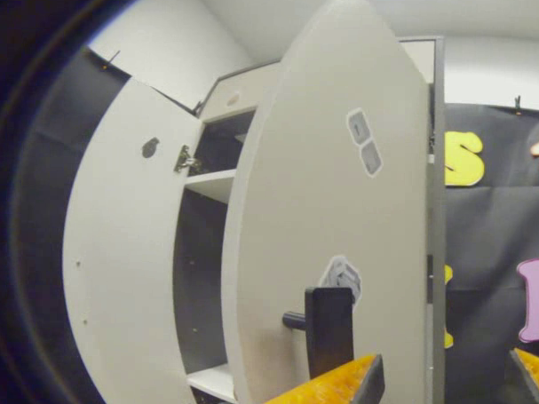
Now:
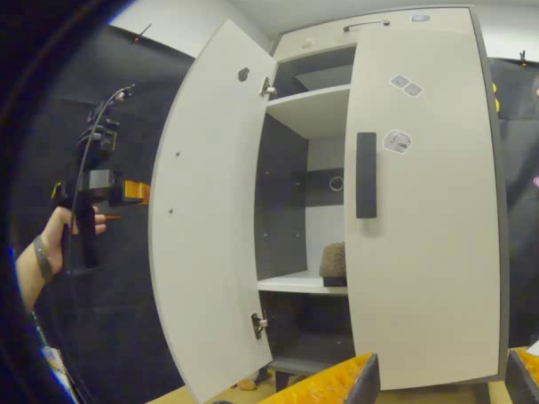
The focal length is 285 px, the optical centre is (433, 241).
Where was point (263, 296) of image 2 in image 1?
[195, 391]
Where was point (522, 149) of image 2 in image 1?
[508, 226]
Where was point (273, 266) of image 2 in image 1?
[201, 358]
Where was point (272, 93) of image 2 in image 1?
[191, 167]
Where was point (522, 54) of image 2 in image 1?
[517, 100]
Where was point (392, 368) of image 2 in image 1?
out of view
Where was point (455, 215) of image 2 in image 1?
hidden
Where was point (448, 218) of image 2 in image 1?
hidden
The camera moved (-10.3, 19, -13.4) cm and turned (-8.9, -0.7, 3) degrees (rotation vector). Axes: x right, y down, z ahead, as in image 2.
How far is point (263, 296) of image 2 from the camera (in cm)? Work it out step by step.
Same point in image 1: (195, 391)
Lens distortion: too large to triangulate
Depth by eye ~ 51.2 cm
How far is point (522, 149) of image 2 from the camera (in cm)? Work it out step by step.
Same point in image 1: (508, 226)
Lens distortion: too large to triangulate
Depth by eye ~ 98.9 cm
